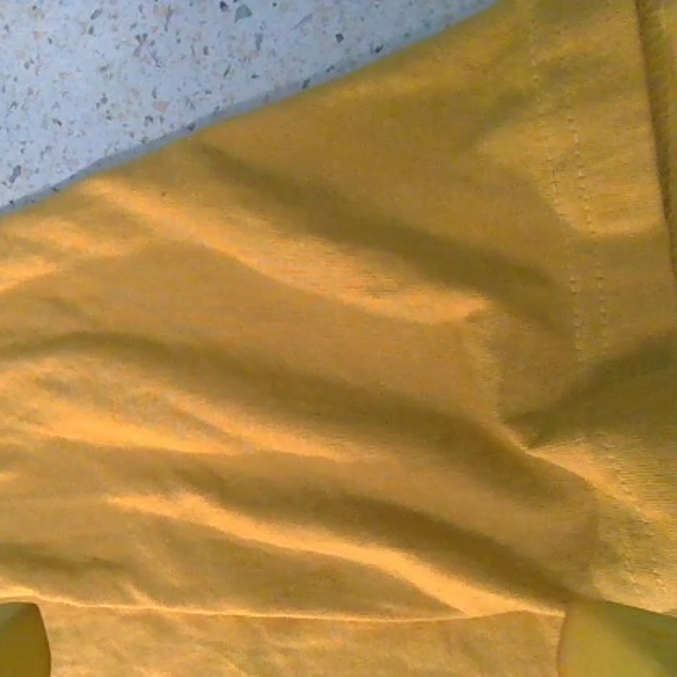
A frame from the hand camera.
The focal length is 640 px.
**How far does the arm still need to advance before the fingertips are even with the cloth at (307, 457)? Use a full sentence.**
The approach-axis offset between the TCP and the cloth at (307, 457) is 9.9 cm.

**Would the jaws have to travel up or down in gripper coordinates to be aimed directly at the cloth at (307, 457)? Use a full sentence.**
In the gripper's own frame, pointing straight at the cloth at (307, 457) requires the gripper to move down.

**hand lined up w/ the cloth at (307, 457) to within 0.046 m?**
Yes

